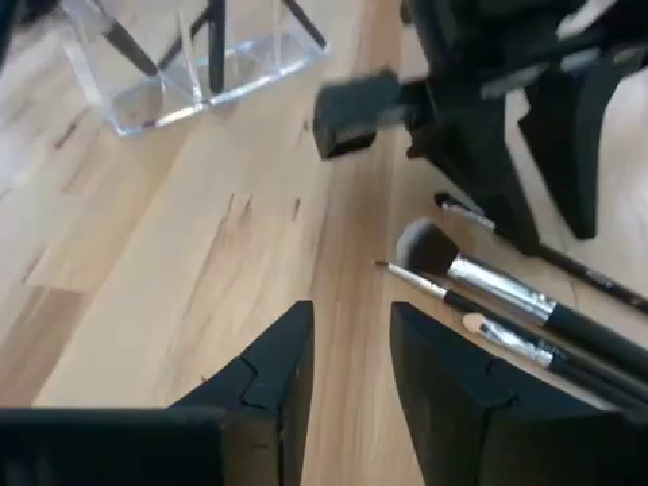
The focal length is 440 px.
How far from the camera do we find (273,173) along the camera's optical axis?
10.11 inches

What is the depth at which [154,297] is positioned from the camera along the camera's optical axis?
199 millimetres

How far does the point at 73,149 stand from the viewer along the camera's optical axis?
10.62 inches

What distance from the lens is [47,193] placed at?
24.4cm

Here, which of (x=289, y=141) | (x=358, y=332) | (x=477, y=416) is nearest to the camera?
(x=477, y=416)

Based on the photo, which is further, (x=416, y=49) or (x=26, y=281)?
(x=416, y=49)

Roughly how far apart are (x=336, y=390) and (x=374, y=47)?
0.29m

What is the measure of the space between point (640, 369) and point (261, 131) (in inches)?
9.20

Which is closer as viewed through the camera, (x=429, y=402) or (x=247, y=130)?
(x=429, y=402)

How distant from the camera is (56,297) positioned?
0.20m

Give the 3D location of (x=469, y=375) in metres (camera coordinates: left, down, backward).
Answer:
(-0.023, 0.021, -0.069)

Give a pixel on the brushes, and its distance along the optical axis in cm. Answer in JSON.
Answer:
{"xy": [504, 288], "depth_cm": 19.7}

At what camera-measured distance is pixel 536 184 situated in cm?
25.3

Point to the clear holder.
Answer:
(204,68)

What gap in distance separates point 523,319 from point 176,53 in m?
0.30

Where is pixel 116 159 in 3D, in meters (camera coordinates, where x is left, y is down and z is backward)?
(0.126, -0.051, -0.263)

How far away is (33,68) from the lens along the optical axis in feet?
1.10

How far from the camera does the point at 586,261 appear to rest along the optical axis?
0.22m

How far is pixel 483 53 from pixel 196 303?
0.17 metres
